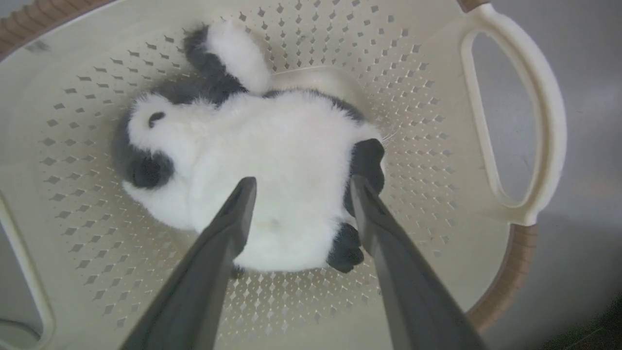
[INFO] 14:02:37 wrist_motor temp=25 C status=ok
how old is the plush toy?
Can't tell its age from a photo.
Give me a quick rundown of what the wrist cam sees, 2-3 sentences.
A black and white plush panda is lying in a cream plastic basket with perforated sides. Two dark gripper fingers reach in from the bottom of the frame, and the basket sits on a plain grey surface.
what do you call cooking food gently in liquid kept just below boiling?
Simmering
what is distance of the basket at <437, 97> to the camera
About 17.0 cm
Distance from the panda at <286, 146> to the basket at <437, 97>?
About 11.4 cm
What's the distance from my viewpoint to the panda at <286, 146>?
About 15.8 cm
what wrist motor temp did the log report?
25 C
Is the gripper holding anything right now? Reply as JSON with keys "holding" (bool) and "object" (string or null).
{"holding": false, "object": null}
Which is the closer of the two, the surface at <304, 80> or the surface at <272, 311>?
The surface at <272, 311>
